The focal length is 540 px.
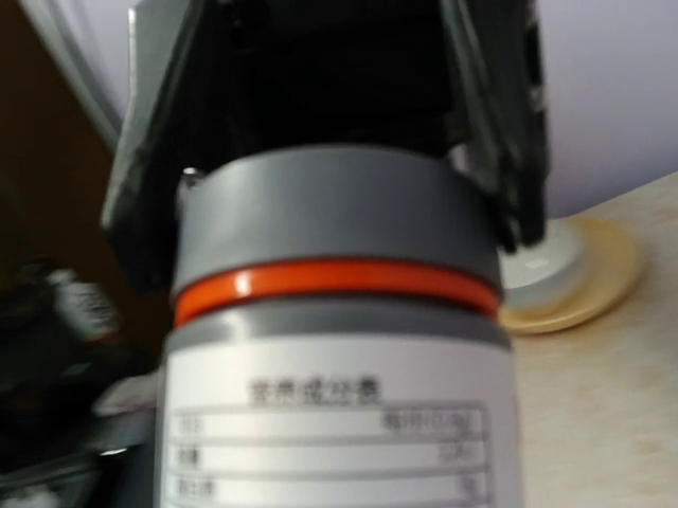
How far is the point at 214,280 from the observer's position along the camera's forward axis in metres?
0.064

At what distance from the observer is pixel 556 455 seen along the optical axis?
1.283 ft

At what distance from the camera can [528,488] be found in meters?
0.378

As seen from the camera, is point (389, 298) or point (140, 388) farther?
point (140, 388)

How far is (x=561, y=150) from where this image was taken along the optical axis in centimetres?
69.0

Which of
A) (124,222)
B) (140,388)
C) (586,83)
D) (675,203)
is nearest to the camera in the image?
(124,222)

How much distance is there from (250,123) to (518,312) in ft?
1.455

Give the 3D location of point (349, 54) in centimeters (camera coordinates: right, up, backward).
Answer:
(0.4, 5.1, -13.4)

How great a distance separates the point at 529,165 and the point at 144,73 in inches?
2.84

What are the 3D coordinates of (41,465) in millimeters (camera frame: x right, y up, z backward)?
(-456, -329, -751)

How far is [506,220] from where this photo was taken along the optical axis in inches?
2.81

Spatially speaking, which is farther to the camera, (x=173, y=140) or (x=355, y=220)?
(x=173, y=140)

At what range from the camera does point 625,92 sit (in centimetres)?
64.7

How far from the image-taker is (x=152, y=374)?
841 mm

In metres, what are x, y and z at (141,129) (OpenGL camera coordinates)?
(-0.032, 0.021, -0.086)

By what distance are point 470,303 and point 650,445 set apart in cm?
38.5

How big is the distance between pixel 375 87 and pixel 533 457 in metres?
0.364

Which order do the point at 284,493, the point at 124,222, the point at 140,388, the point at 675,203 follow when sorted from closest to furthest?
the point at 284,493
the point at 124,222
the point at 675,203
the point at 140,388

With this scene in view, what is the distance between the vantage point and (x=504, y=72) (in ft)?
0.235

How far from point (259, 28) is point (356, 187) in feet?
0.277

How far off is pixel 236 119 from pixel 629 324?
0.464 meters

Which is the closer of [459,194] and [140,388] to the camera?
[459,194]

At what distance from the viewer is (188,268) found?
0.227ft
